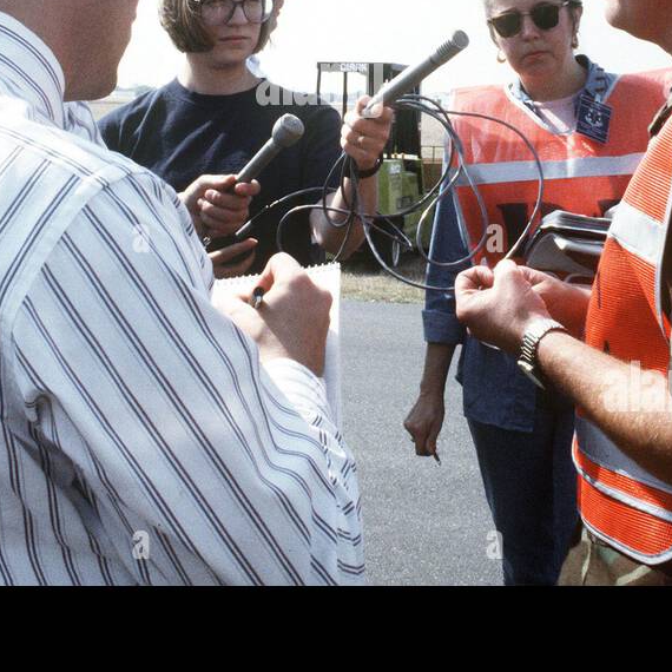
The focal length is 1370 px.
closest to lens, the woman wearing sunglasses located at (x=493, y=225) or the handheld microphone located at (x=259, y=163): the handheld microphone
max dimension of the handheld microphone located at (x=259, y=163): 0.7 feet
